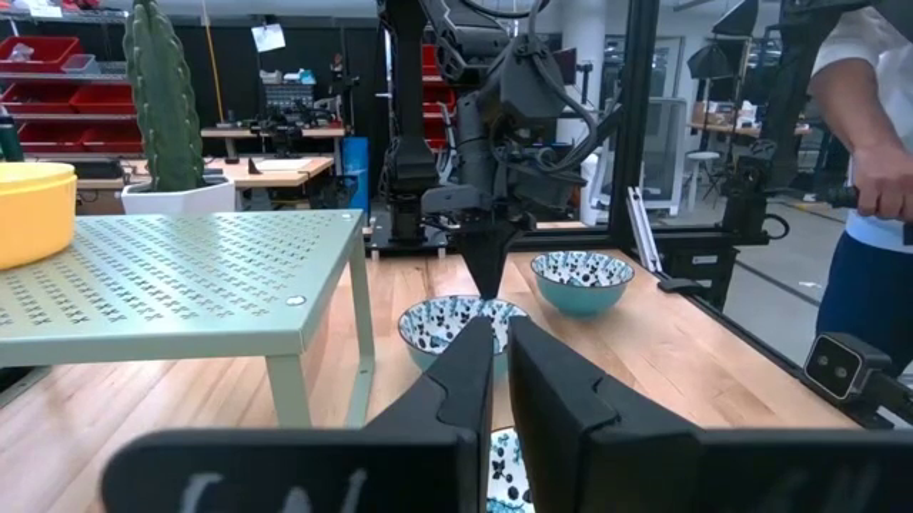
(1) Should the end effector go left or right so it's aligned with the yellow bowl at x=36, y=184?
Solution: left
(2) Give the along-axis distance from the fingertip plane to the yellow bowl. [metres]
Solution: roughly 0.175 m
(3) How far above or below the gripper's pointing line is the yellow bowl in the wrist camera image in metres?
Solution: up: 0.005 m
